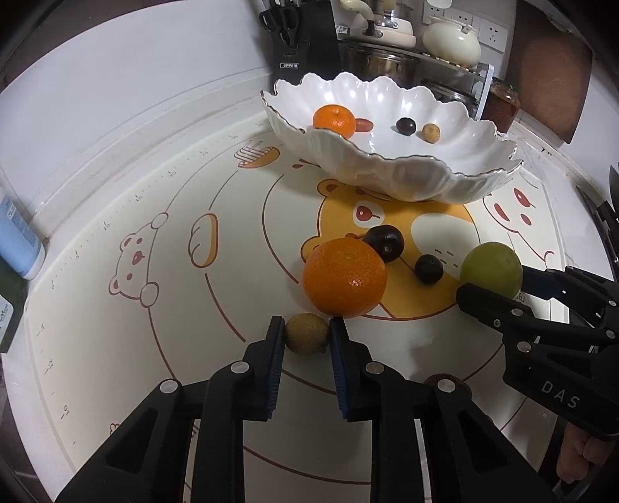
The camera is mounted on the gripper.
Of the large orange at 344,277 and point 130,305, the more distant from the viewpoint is point 130,305.
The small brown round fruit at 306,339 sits 4.3 inches from the camera.
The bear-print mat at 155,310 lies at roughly 5.4 inches from the camera.
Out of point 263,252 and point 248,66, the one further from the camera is point 248,66.
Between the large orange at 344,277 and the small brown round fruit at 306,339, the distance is 1.4 inches.
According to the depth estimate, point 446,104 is 9.7 inches from the camera.
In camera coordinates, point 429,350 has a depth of 4.8 inches.
